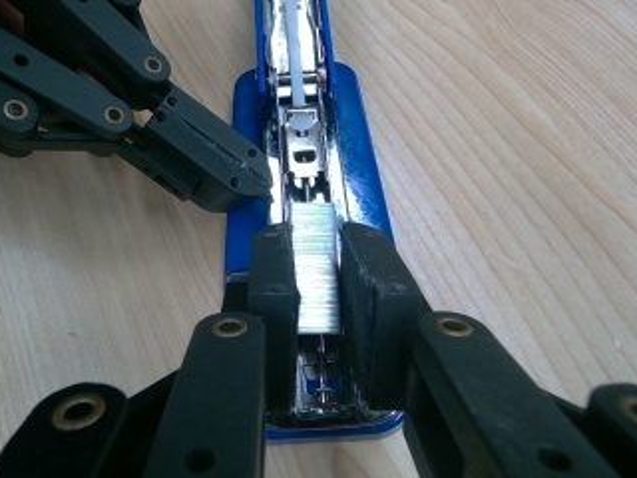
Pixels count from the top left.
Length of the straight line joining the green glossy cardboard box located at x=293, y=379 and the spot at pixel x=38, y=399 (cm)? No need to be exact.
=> can't see any green glossy cardboard box
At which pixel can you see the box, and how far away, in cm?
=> no box in this image
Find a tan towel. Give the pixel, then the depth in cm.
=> tan towel not visible
Where in the image can you see a blue stapler?
=> x=305, y=150
